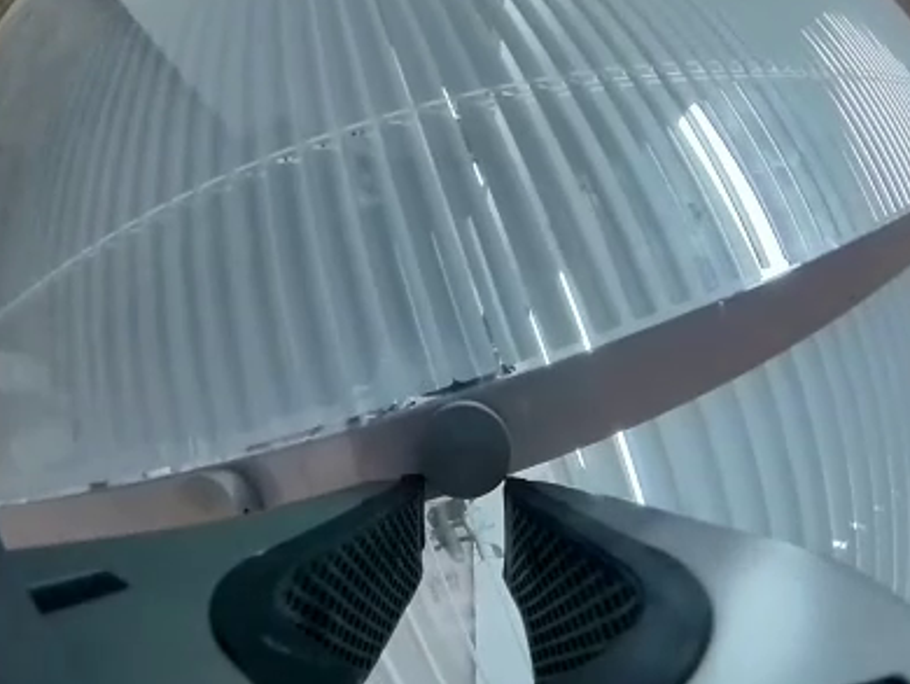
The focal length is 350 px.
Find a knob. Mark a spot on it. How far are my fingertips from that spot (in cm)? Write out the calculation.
Where the fingertips would meet: pixel (436, 467), depth ≈ 10.7 cm
Knob: pixel (460, 447), depth ≈ 10.9 cm
Forward = object depth - fingertip depth = 10.9 - 10.7 = 0.2 cm
Right of the fingertips ≈ 0.8 cm
Down from the fingertips ≈ -0.6 cm
Straight-line distance = √(forward² + right² + down²) = √(0.2² + 0.8² + (-0.6)²) = 1.0 cm
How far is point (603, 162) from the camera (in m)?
0.17
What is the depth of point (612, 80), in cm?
18.5
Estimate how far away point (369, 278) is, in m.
0.16
